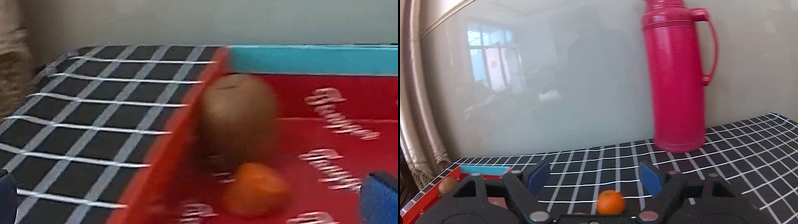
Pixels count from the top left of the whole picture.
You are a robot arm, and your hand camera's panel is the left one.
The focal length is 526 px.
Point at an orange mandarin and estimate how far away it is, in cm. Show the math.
Pixel: (255, 190)
Endpoints: (228, 183), (288, 201)
Size in the image = √((288 − 228)² + (201 − 183)²) = 63 px
Physical size ≈ 3.5 cm
Distance from the camera = focal length × physical size / size in the image = 526 × 3.5 / 63 = 29.2 cm
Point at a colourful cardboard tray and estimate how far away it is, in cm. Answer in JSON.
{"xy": [170, 154], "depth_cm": 26.6}
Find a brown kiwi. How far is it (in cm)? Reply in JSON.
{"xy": [238, 122], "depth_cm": 29.9}
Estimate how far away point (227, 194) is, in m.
0.293
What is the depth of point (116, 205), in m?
0.310
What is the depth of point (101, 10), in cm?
63.8
